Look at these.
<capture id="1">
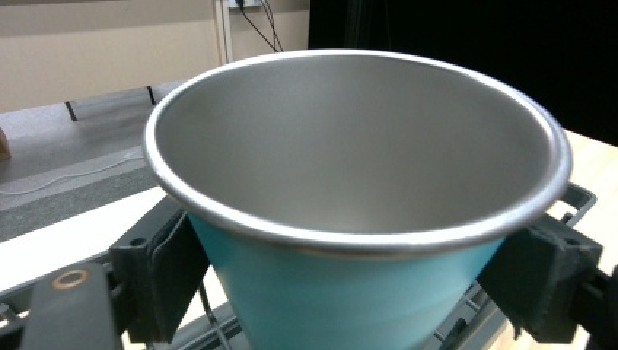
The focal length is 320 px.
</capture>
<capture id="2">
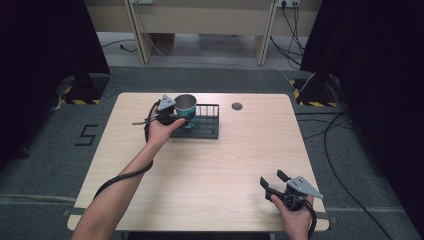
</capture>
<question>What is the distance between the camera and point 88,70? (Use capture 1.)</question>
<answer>roughly 46.9 inches</answer>
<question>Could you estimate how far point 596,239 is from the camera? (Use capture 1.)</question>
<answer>roughly 10.5 inches</answer>
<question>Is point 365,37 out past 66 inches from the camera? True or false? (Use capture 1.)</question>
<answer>false</answer>
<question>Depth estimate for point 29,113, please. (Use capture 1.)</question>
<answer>roughly 71.8 inches</answer>
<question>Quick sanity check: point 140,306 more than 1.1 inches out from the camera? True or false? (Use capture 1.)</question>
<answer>true</answer>
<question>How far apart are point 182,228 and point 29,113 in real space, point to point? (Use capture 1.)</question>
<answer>roughly 94.3 inches</answer>
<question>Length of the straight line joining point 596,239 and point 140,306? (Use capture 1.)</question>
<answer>roughly 13.5 inches</answer>
